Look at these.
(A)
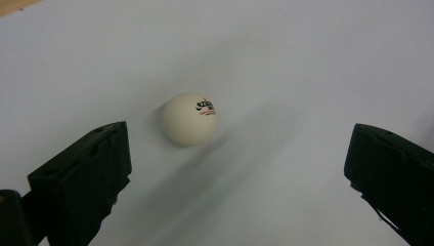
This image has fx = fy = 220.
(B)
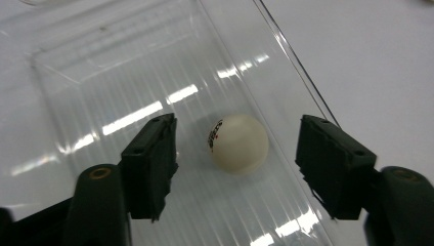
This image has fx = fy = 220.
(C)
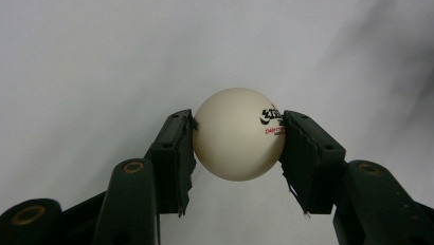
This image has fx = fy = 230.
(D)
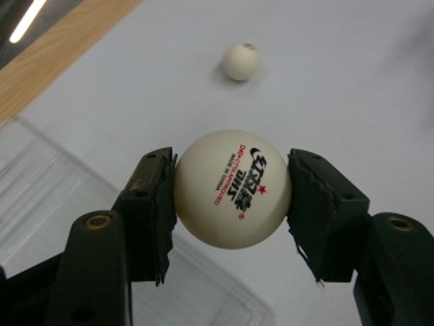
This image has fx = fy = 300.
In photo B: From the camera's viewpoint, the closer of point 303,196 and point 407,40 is point 303,196.
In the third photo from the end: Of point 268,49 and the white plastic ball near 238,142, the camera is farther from point 268,49.
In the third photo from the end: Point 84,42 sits 0.187 metres from the camera.
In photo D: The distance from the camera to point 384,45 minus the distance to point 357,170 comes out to 0.062 metres.
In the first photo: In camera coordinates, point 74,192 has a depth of 0.062 metres.
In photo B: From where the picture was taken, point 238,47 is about 0.188 metres away.
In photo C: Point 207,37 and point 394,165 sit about 0.193 metres from each other.
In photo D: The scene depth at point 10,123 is 0.322 metres.
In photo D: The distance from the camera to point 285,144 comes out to 0.309 metres.
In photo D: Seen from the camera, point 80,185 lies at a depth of 0.291 metres.
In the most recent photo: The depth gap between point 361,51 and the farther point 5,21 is 0.937 metres.
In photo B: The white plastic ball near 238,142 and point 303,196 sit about 0.066 metres from each other.
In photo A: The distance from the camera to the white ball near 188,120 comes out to 0.148 metres.
